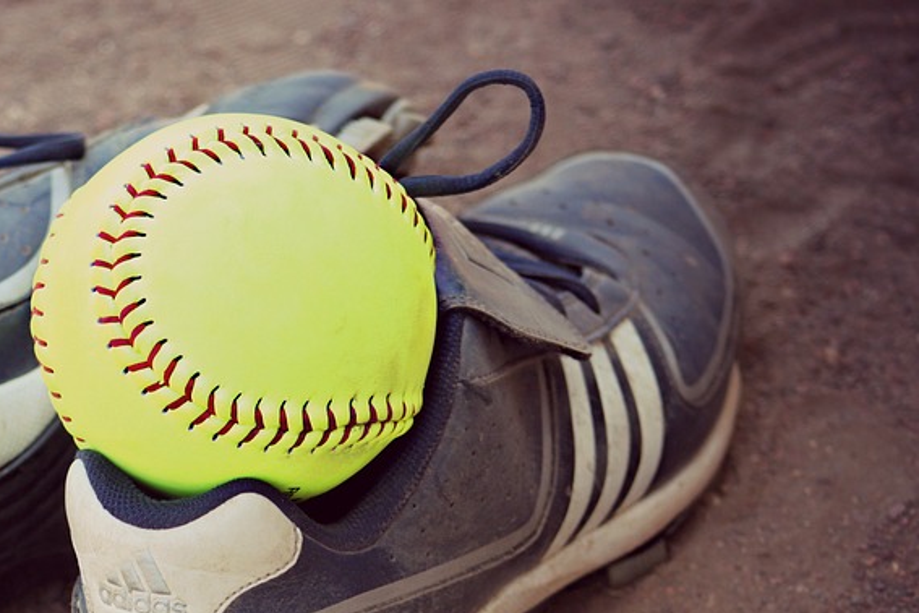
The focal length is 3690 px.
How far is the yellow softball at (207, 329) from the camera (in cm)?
86.0
